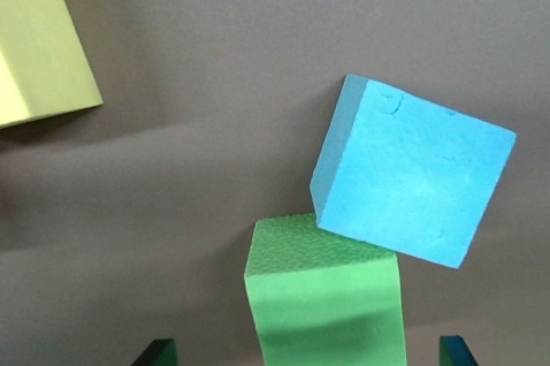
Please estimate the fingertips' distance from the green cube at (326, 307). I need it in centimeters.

Approx. 1.5 centimetres

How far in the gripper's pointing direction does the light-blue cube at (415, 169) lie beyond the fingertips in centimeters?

Approx. 0.7 centimetres

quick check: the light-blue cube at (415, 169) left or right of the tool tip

Right

